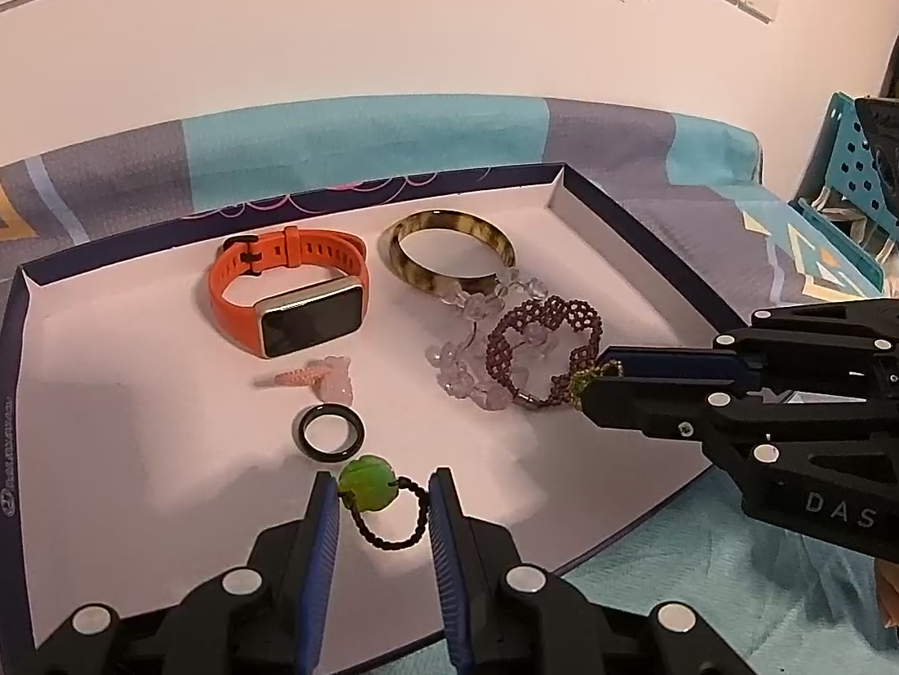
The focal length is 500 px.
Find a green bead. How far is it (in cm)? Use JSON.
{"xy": [368, 481], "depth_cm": 12.2}
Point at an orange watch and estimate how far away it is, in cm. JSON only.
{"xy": [295, 320], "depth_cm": 18.1}
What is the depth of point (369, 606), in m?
0.131
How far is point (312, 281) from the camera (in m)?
0.221
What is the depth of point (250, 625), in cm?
7.1
